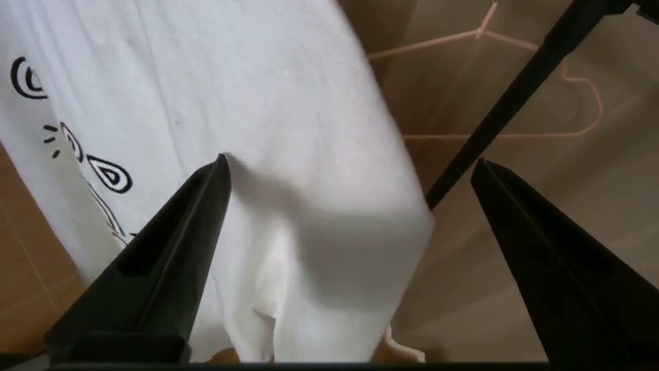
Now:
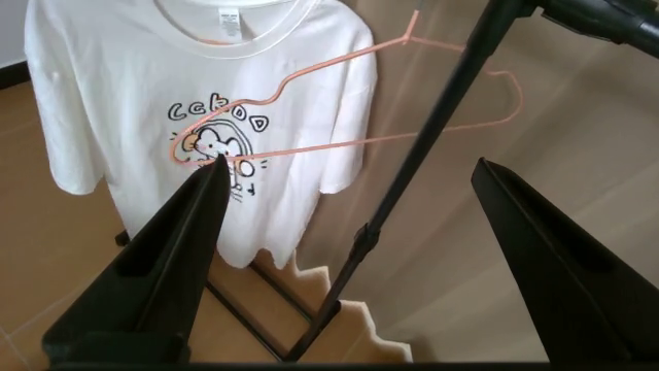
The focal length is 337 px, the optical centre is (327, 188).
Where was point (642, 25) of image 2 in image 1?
out of view
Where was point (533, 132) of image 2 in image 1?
[591, 146]
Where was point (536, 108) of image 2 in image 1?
[598, 121]
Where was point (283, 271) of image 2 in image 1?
hidden
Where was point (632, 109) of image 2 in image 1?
out of view
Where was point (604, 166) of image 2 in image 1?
out of view
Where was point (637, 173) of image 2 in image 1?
out of view
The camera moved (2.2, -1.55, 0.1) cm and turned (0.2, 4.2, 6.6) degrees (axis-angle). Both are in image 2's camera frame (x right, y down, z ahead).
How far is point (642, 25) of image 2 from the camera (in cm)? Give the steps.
Same point in image 1: out of view, so can't triangulate
Estimated depth ~ 18.4 cm
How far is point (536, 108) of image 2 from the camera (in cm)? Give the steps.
Same point in image 1: (598, 121)
Lens distortion: small
Corrected for the turn = (598, 121) rotated by (-0.2, -4.2, -6.6) degrees = (551, 98)
Shift in x = 551 - 536 = 15 px
Pixels from centre = 551 - 327 = 224 px
Depth = (focal length * move right - pixels from centre * move ahead) / shift = (337 * 2.2 - 224 * 0.1) / 15 = (741.4 - 22.4) / 15 = 719 / 15 = 47.9 cm
